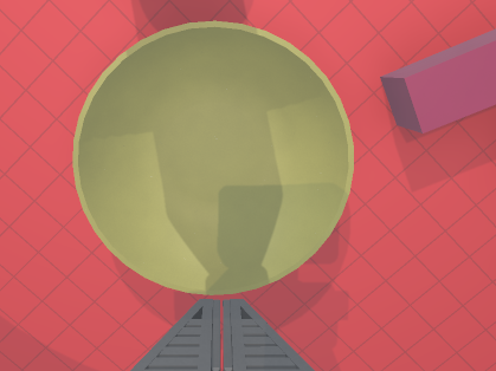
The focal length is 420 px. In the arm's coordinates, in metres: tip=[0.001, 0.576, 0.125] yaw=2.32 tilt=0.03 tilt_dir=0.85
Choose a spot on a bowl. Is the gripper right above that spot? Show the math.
Bowl: pixel (213, 157)
Going straight down, the gripper lands at: (219, 182)
Error right in the image: about -0.004 m
Error up in the image: about 0.016 m
Image right, in the arm's axes = (cos(yaw), sin(yaw)) = (cos(2.32), sin(2.32)) = (-0.681, 0.732)
Image up, in the arm's axes = (-sin(yaw), cos(yaw)) = (-0.732, -0.681)
Move = error right * image right + error up * image up = -0.004 * (-0.681, 0.732) + 0.016 * (-0.732, -0.681) = (-0.009, -0.014) m
Goal = tip + move = (0.001, 0.576) + (-0.009, -0.014) = (-0.008, 0.562) m
Length of the move = sqrt((-0.009)^2 + (-0.014)^2) = 0.017 m
Lined up (within 0.02 m)? 0.017 < 0.02, so yes
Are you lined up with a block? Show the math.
Block: pixel (481, 72)
Going straight down, the gripper lands at: (219, 182)
Error right in the image: about 0.141 m
Error up in the image: about 0.068 m
Image right, in the arm's axes = (cos(yaw), sin(yaw)) = (cos(2.32), sin(2.32)) = (-0.681, 0.732)
Image up, in the arm's axes = (-sin(yaw), cos(yaw)) = (-0.732, -0.681)
Move = error right * image right + error up * image up = 0.141 * (-0.681, 0.732) + 0.068 * (-0.732, -0.681) = (-0.146, 0.057) m
Goal = tip + move = (0.001, 0.576) + (-0.146, 0.057) = (-0.145, 0.633) m
Length of the move = sqrt((-0.146)^2 + 0.057^2) = 0.157 m
Lined up (within 0.02 m)? 0.157 >= 0.02, so no
